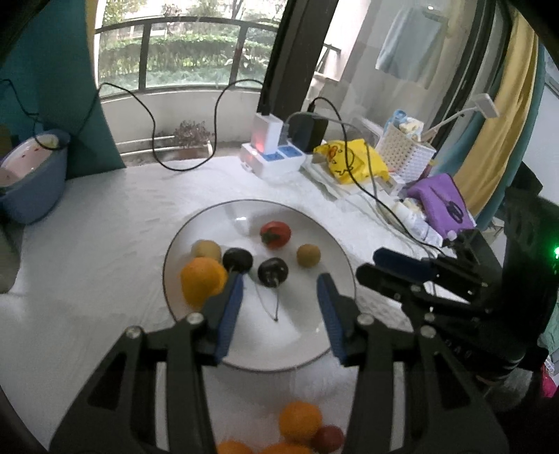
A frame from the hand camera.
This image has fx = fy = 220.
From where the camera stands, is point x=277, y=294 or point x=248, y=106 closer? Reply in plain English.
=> Point x=277, y=294 is closer to the camera.
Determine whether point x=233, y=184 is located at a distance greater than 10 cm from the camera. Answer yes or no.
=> yes
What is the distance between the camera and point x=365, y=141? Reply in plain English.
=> Approximately 37.1 cm.
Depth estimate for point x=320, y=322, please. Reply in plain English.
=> Roughly 18.4 cm.
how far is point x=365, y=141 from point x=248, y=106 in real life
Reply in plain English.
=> I get 154.6 cm.
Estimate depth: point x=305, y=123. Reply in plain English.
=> Somewhere near 32.8 cm.
